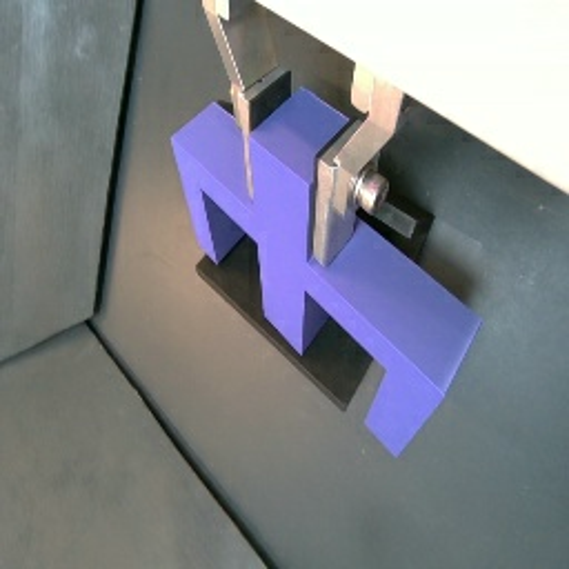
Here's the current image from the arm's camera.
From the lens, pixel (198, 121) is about 18.4 cm away.
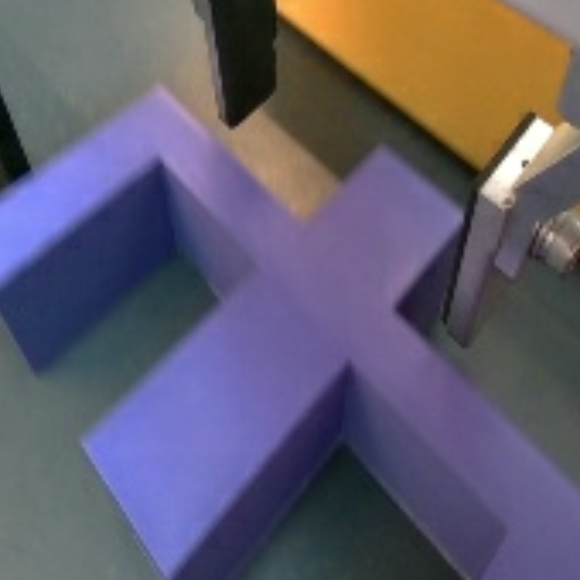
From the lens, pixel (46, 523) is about 13.6 cm away.
